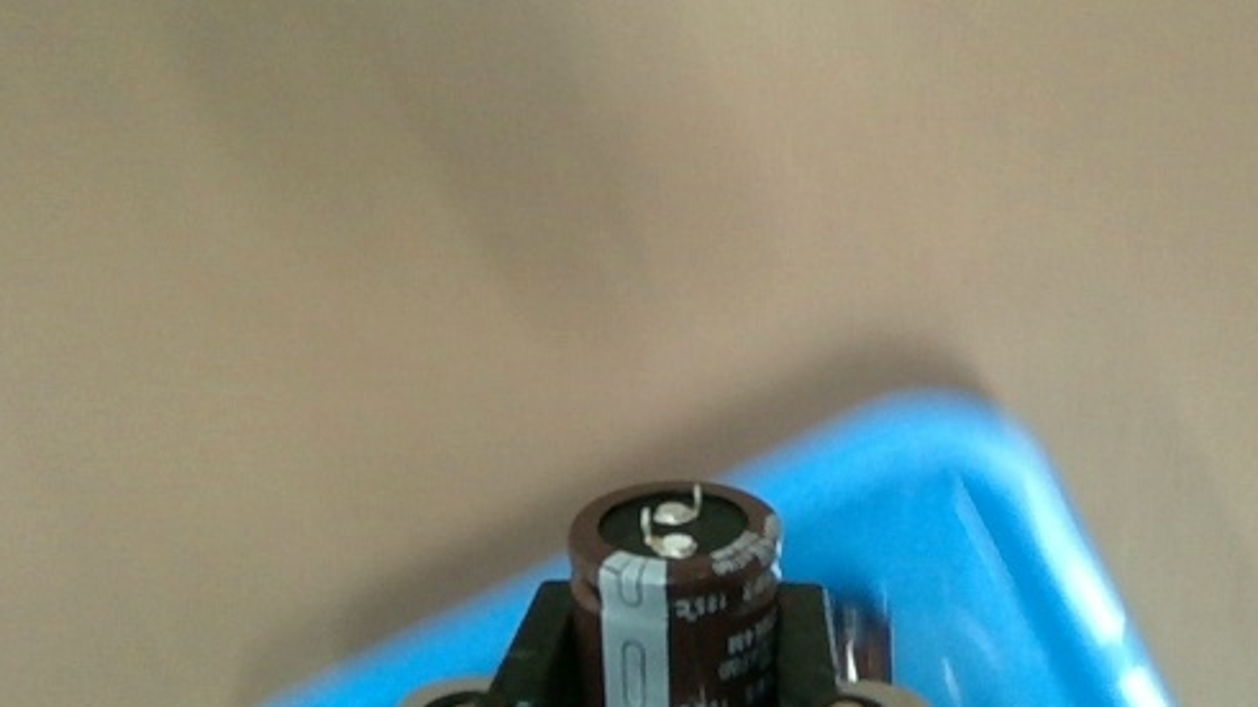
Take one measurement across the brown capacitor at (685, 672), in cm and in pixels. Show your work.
True size: about 2.7 cm
Endpoints: (582, 672), (777, 672)
Size in pixels = 777 - 582 = 195 px
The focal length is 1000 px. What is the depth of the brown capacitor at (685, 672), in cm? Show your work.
Distance = focal length * true size / size in pixels = 1000 * 2.7 / 195 = 13.8 cm
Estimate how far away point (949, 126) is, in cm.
28.0
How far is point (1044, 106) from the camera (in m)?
0.277
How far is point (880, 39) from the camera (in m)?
0.278
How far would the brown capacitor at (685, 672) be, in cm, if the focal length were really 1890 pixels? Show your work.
Distance = focal length * true size / size in pixels = 1890 * 2.7 / 195 = 26.2 cm
